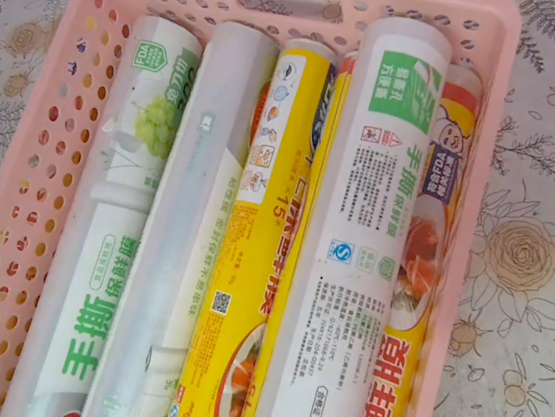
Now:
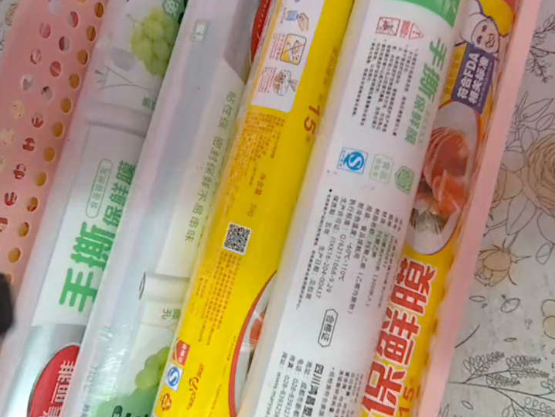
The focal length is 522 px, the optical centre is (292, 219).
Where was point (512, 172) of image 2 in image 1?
[476, 254]
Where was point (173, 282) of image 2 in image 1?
[175, 354]
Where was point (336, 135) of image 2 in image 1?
[326, 229]
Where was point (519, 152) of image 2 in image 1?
[481, 236]
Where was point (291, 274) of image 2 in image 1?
[285, 353]
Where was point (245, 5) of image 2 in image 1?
[239, 97]
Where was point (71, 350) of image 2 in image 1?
out of view
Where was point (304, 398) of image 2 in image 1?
out of view
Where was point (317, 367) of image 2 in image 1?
out of view
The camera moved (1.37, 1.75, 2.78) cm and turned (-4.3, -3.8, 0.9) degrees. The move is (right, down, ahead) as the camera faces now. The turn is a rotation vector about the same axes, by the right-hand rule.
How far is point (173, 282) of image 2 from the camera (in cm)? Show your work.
Same point in image 1: (175, 354)
Lens distortion: small, but non-square pixels can throw off triangulation
Depth by eye: about 28.1 cm
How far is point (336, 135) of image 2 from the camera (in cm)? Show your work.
Same point in image 1: (326, 229)
Lens distortion: small, but non-square pixels can throw off triangulation
Depth by eye: about 22.6 cm
